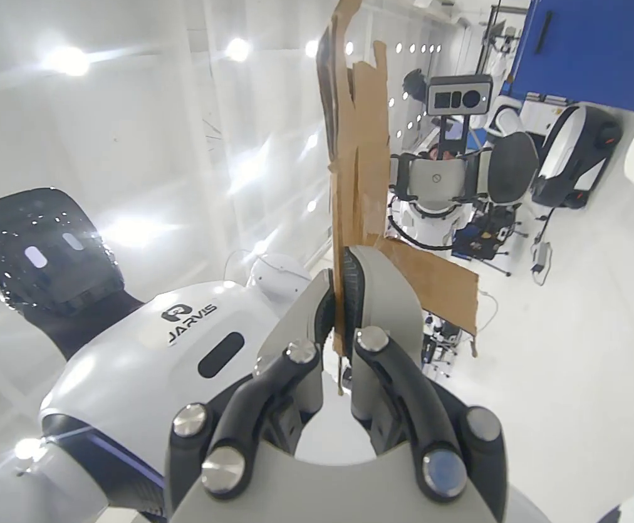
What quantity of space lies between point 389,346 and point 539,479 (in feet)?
7.451

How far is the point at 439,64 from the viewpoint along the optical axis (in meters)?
6.740

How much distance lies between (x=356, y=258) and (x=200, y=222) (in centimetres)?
524.9

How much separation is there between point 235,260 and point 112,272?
5.359 meters

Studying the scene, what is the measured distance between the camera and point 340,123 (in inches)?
4.78

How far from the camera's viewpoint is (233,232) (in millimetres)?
5513

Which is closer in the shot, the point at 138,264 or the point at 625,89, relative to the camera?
the point at 625,89

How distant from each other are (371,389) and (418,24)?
8.415 meters

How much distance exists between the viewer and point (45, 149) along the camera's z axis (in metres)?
3.289

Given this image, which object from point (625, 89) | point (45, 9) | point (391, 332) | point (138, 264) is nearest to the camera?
point (391, 332)

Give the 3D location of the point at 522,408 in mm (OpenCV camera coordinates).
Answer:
(1507, 1071, 2060)

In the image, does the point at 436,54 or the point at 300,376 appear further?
the point at 436,54

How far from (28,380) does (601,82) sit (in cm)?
454.8

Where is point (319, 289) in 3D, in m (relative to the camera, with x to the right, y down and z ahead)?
(0.002, 0.011, 0.117)

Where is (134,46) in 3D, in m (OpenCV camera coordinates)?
(-2.302, -2.720, 3.744)

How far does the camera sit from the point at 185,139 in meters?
4.445

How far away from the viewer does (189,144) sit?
4.517 metres

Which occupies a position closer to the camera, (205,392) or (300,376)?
(300,376)

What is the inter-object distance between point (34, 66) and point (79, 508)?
4.626 m

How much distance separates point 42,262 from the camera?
0.431m

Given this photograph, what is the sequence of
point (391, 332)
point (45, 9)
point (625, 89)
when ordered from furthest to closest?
1. point (45, 9)
2. point (625, 89)
3. point (391, 332)

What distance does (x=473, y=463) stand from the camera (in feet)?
0.199

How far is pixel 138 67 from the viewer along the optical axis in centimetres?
378.4
